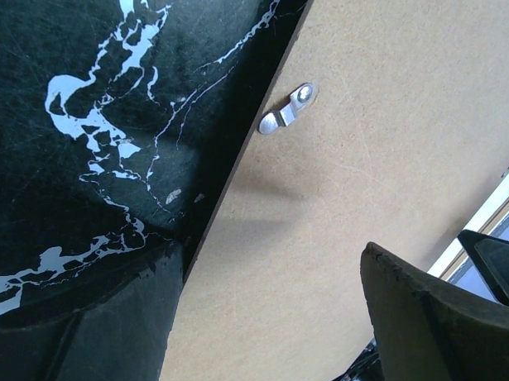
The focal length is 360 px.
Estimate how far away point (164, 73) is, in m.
0.10
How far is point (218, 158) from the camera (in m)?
0.13
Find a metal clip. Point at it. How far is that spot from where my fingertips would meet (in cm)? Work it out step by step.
Where the fingertips would meet: pixel (270, 244), depth ≈ 14.9 cm
Metal clip: pixel (280, 117), depth ≈ 12.1 cm
Ahead = object depth − fingertip depth = 12.1 − 14.9 = -2.8 cm
Right of the fingertips ≈ 0.4 cm
Down from the fingertips ≈ -4.6 cm
Total distance = √(ahead² + right² + down²) = √((-2.8)² + 0.4² + (-4.6)²) = 5.4 cm
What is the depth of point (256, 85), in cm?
12.3
